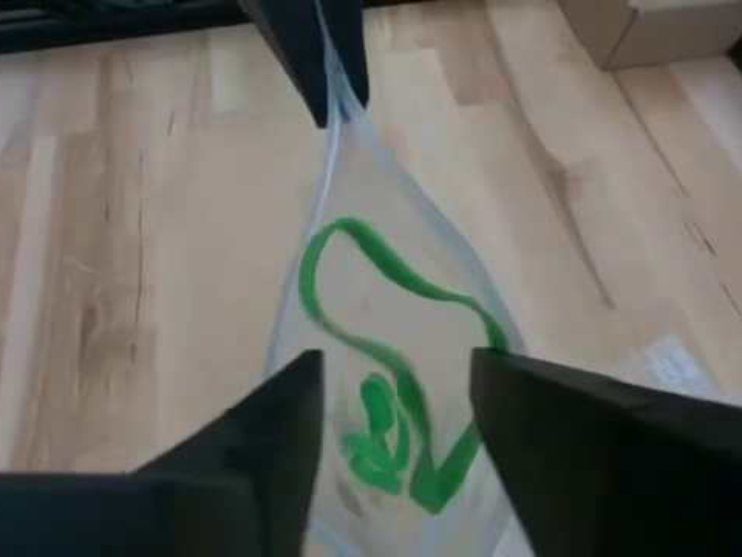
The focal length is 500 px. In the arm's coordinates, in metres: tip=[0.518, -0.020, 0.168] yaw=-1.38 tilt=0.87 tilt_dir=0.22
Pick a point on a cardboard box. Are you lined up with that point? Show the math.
Cardboard box: pixel (634, 31)
Spot straight below the gripper: (383, 478)
Error right in the picture ≈ 0.191 m
Error up in the picture ≈ 0.296 m
Picture right, in the arm's axes = (cos(yaw), sin(yaw)) = (cos(-1.38), sin(-1.38)) = (0.190, -0.982)
Picture up, in the arm's axes = (-sin(yaw), cos(yaw)) = (0.982, 0.190)
Move = error right * picture right + error up * picture up = 0.191 * (0.190, -0.982) + 0.296 * (0.982, 0.190) = (0.327, -0.131) m
New position = tip + move = (0.518, -0.020) + (0.327, -0.131) = (0.845, -0.151) m
Distance to move = sqrt(0.327^2 + (-0.131)^2) = 0.352 m
Lined up (within 0.02 m)? 0.352 >= 0.02, so no
